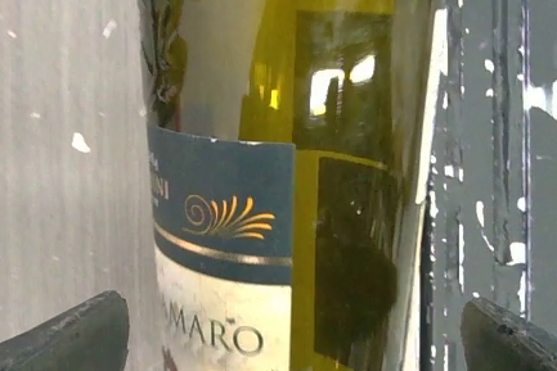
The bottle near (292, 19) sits 7 cm from the gripper's fingertips.
